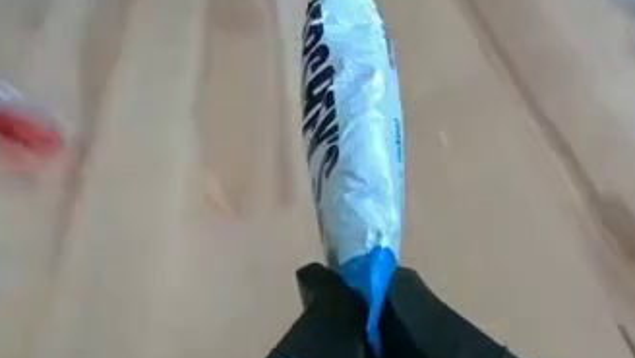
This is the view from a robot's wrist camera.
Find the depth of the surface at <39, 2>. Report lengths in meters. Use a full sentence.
The z-distance from the camera to the surface at <39, 2> is 0.396m.
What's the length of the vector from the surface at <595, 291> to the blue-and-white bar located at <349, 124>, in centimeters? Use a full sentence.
The surface at <595, 291> and the blue-and-white bar located at <349, 124> sit about 12.0cm from each other.
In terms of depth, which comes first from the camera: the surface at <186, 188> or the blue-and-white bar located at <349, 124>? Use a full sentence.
Of the surface at <186, 188> and the blue-and-white bar located at <349, 124>, the camera is closer to the blue-and-white bar located at <349, 124>.
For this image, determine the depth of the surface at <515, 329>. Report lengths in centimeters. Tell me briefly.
Measured from the camera, the surface at <515, 329> is 18.0cm away.
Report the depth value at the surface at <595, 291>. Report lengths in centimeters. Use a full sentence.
Looking through the camera, the surface at <595, 291> is about 18.7cm away.
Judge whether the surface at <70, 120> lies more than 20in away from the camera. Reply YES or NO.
NO.
